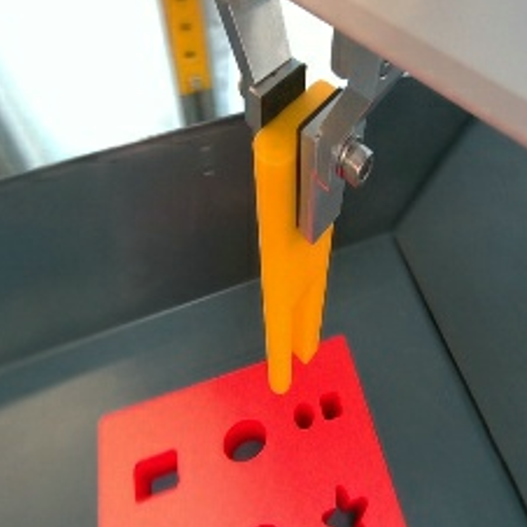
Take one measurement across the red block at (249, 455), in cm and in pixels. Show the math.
Physical span ≈ 23.5 cm
Edges: (99, 455), (381, 455)
Span in the image = 381 - 99 = 282 px
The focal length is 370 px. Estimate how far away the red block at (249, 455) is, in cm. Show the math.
Depth = focal length × physical span / span in the image = 370 × 23.5 / 282 = 30.8 cm
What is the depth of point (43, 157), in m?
0.40
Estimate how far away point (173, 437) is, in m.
0.31
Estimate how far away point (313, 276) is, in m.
0.18
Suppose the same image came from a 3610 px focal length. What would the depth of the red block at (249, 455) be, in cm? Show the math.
Depth = focal length × physical span / span in the image = 3610 × 23.5 / 282 = 300.8 cm
